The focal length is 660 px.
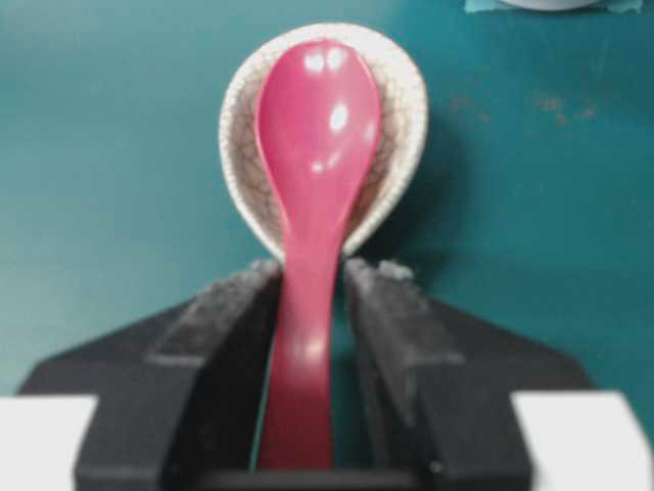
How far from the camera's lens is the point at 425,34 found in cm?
25.4

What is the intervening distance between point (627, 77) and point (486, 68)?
0.049 meters

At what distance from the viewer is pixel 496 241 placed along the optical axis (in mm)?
205

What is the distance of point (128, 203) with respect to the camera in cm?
22.3

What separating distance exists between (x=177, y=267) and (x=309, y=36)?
0.085 metres

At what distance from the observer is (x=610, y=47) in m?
0.244

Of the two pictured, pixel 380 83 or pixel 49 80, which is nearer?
pixel 380 83

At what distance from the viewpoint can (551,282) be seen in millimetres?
196

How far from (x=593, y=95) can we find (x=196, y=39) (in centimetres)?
15.0

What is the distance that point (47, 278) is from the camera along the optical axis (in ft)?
0.687

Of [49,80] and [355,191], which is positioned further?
[49,80]

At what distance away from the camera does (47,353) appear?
0.641 ft

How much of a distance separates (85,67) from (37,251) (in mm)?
84

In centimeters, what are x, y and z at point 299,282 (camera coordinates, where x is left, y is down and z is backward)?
(0.6, 0.7, -17.4)

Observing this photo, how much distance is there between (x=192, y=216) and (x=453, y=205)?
85mm

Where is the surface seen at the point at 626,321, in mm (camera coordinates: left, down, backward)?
(-86, 19, -187)

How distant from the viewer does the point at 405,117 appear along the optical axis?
0.203 m

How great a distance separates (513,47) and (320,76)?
8.3 centimetres

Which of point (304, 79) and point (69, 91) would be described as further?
point (69, 91)

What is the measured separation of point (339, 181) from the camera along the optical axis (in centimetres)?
19.5

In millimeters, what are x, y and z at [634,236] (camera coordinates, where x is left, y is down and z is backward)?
(-95, -6, -202)
